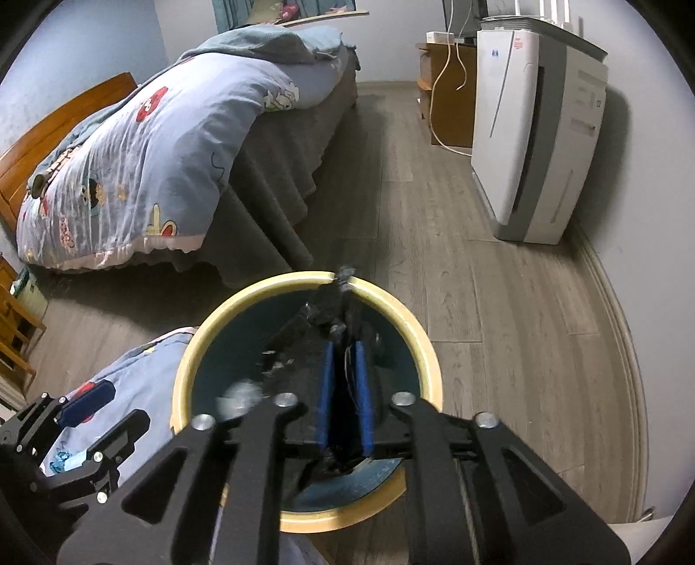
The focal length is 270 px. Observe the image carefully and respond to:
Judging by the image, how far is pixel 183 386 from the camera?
22.6cm

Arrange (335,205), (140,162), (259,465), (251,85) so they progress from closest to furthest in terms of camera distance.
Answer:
(259,465)
(251,85)
(140,162)
(335,205)

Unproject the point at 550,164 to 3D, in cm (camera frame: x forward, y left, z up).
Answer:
(43.7, -48.3, 28.1)

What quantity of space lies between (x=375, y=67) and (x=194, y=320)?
109.24 inches

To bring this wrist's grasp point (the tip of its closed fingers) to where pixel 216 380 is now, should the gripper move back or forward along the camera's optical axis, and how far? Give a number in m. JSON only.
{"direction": "forward", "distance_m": 0.146}

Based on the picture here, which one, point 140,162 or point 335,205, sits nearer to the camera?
point 140,162

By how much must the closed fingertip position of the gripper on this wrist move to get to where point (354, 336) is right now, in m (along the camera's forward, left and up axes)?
(-0.005, -0.004, 0.012)

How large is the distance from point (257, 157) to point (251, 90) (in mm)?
135

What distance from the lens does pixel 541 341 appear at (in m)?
0.455

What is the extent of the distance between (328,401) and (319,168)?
42.36 inches

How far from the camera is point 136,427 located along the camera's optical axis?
115mm

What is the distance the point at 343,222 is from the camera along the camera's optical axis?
30.41 inches

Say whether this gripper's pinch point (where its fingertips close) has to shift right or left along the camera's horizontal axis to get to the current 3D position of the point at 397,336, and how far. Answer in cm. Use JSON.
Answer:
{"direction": "right", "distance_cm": 5.2}

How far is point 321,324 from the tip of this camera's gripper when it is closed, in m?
0.024

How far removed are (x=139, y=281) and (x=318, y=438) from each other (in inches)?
38.66

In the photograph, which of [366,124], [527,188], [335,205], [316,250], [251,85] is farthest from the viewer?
[366,124]

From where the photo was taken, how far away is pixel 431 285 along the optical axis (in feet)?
1.944

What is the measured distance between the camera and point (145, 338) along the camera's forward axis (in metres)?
0.595

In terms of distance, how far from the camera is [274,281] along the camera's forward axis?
29.5cm

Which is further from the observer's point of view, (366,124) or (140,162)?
(366,124)

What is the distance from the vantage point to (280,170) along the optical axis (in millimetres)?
463

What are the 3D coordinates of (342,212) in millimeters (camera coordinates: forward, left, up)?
(807, 5, 224)

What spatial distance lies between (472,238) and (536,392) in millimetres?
436

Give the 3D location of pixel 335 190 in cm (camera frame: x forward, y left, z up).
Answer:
(89.3, 3.0, 32.8)

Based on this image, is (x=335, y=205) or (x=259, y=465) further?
(x=335, y=205)

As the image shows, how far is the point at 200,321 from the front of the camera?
1.998 ft

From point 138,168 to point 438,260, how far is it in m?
0.662
